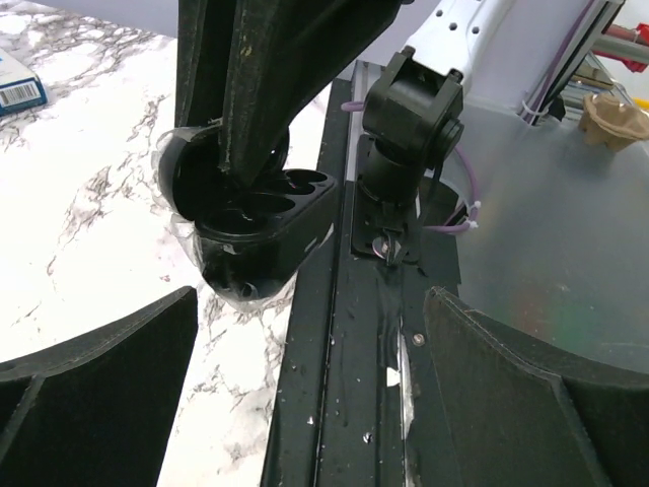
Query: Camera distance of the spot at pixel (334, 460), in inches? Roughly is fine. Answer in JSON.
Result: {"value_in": 11}
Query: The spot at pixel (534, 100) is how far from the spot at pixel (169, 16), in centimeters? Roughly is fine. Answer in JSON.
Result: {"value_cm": 58}
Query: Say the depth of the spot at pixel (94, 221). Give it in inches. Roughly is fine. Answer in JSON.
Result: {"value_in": 14}
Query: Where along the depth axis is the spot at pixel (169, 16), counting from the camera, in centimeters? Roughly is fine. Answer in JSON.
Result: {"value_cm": 59}
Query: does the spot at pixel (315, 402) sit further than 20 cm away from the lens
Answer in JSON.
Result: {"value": true}
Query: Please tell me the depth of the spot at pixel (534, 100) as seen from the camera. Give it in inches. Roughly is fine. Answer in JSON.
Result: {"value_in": 25}
